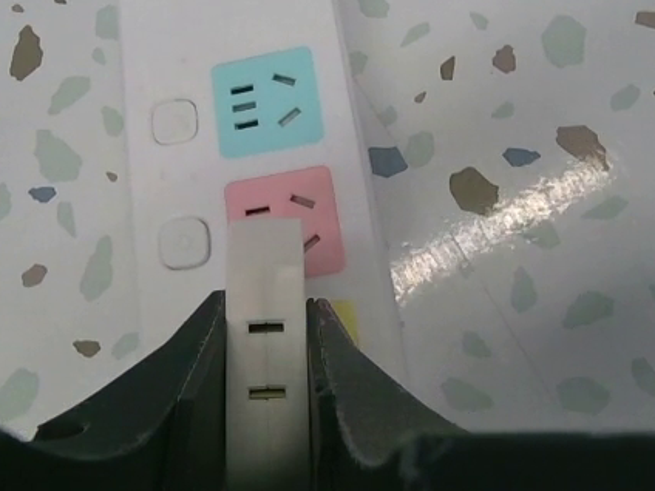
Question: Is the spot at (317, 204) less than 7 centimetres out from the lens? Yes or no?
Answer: No.

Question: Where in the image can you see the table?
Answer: (527, 221)

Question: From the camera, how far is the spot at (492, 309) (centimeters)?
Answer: 20.0 centimetres.

